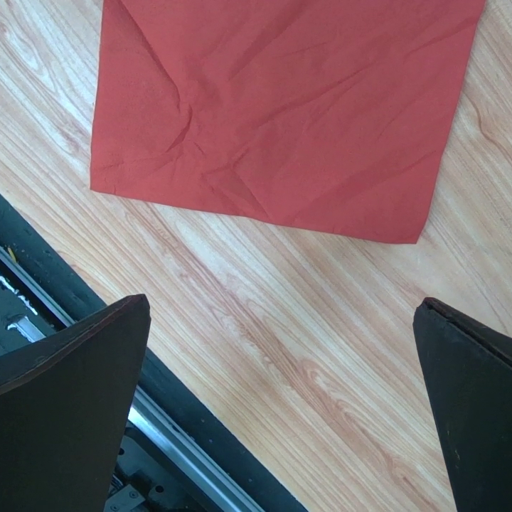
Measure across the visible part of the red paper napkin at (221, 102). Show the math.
Actual size ≈ 20.0 cm
Endpoints: (97, 92), (451, 122)
Apparent size = √((451 − 97)² + (122 − 92)²) = 355 px
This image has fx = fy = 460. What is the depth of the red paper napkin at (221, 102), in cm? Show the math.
Distance = focal length × actual size / apparent size = 460 × 20.0 / 355 = 25.9 cm
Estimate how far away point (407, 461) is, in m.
0.322
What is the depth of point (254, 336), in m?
0.302
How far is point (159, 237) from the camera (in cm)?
28.7
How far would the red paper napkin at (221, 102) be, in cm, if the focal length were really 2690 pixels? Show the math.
Distance = focal length × actual size / apparent size = 2690 × 20.0 / 355 = 151.5 cm
